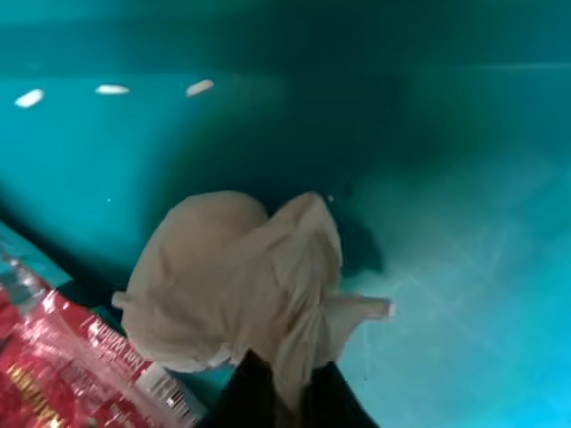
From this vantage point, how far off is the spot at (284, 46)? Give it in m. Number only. 0.078
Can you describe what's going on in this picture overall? A dark gripper at the bottom edge is at a crumpled, pale, thin-looking item resting on a teal surface. A shiny red wrapper with a barcode lies in the lower left corner. Three small white shapes, which look like light reflections, run across the upper left.
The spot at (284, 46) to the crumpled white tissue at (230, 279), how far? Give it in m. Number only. 0.050
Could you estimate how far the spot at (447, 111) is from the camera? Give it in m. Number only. 0.079
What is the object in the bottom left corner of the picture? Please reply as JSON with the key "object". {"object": "shiny red plastic wrapper"}
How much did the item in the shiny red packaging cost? Can't tell from the photo.
